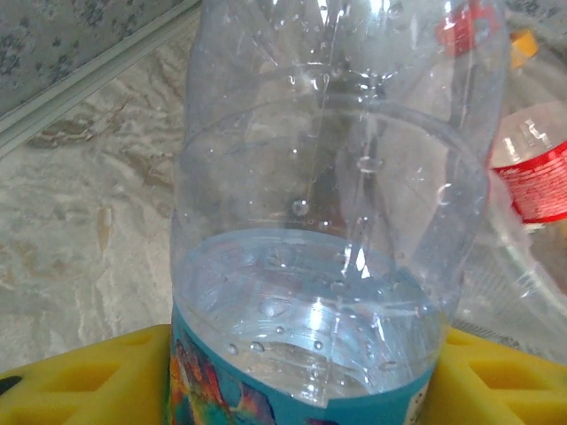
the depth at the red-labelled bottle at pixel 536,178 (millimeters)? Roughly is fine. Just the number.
191
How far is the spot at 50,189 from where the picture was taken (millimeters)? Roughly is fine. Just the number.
345
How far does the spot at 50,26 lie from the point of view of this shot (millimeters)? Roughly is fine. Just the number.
358
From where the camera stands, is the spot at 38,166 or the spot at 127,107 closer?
spot at 38,166
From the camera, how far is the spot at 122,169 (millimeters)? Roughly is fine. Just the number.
383
